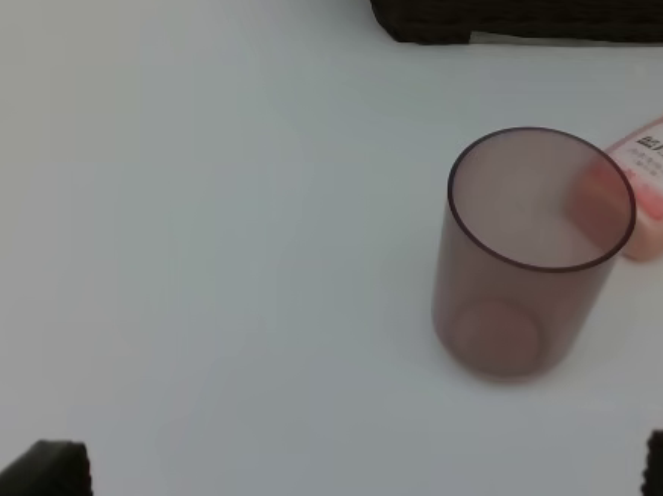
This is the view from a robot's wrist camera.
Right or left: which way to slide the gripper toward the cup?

right

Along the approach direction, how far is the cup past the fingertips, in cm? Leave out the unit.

24.9

